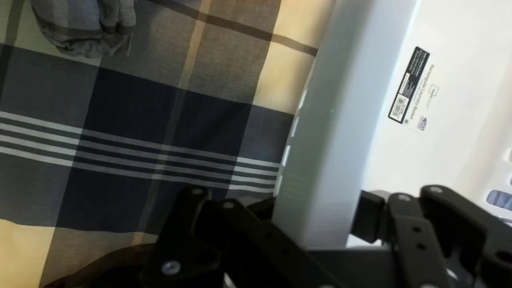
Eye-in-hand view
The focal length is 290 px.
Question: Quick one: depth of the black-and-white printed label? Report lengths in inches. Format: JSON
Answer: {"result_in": 14.7}

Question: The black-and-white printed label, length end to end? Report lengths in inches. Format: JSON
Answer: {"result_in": 3.7}

